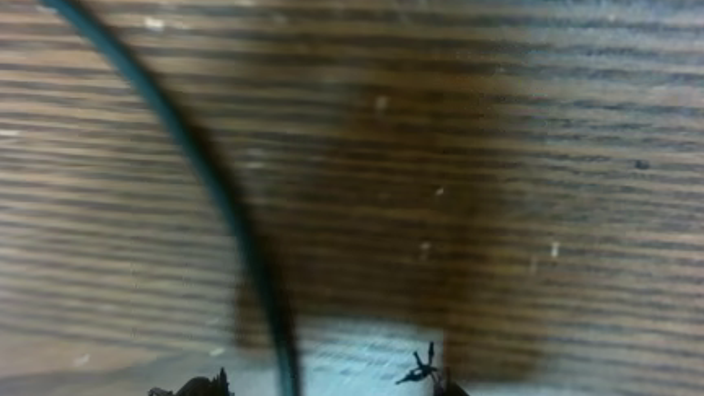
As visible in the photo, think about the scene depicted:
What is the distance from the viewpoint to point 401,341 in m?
0.10

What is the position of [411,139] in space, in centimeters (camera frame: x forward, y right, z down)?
(9.0, 1.0, -1.0)

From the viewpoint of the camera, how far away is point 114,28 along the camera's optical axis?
92 millimetres

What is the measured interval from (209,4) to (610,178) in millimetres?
72

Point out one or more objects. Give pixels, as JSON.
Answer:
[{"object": "cable", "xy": [209, 168]}]

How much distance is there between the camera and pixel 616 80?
8.3 cm

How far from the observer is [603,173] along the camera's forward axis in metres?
0.09

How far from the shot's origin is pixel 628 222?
0.09 metres

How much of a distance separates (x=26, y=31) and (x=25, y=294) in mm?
55

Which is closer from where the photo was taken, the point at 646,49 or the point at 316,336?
the point at 646,49

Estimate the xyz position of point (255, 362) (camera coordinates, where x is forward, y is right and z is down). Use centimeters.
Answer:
(10.7, -2.0, 3.4)

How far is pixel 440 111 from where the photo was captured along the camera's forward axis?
0.290 ft

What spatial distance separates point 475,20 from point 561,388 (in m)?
0.07

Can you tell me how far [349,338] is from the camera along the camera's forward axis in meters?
0.10

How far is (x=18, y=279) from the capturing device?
110 mm

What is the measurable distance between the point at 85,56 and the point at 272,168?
0.04m
